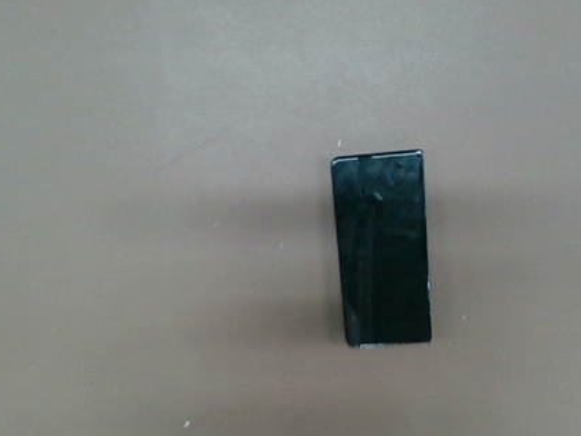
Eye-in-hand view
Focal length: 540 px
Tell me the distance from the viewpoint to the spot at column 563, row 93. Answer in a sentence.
The spot at column 563, row 93 lies at roughly 39.9 cm from the camera.
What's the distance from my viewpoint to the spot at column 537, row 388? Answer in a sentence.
From the viewpoint of this photo, the spot at column 537, row 388 is 43.7 cm away.
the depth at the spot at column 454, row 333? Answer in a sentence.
The range from the camera to the spot at column 454, row 333 is 43.4 cm.
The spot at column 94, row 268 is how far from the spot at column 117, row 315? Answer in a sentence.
The distance of the spot at column 117, row 315 from the spot at column 94, row 268 is about 4.3 cm.
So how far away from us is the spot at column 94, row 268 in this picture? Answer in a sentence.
The range from the camera to the spot at column 94, row 268 is 44.3 cm.
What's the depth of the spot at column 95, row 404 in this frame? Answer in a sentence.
The estimated depth of the spot at column 95, row 404 from the camera is 46.4 cm.
